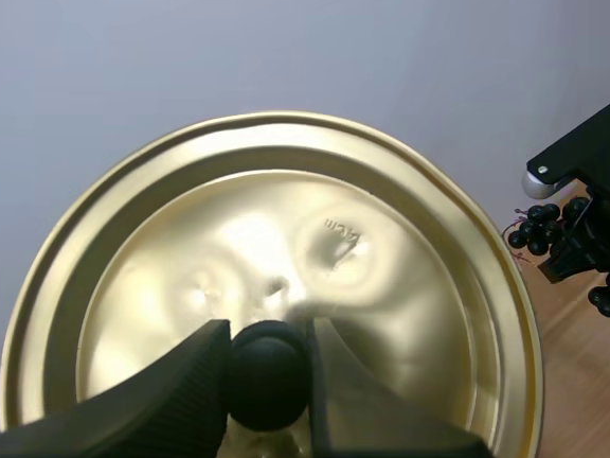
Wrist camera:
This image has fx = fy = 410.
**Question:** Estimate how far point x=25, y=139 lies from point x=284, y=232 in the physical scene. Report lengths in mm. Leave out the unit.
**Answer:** 287

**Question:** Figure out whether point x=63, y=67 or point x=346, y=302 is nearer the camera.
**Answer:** point x=346, y=302

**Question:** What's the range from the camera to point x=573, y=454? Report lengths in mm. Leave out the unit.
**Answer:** 419

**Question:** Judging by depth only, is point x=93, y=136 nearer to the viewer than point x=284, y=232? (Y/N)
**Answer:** N

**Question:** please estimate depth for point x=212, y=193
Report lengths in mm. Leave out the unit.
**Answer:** 153

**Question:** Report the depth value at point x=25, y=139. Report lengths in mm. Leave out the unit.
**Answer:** 328

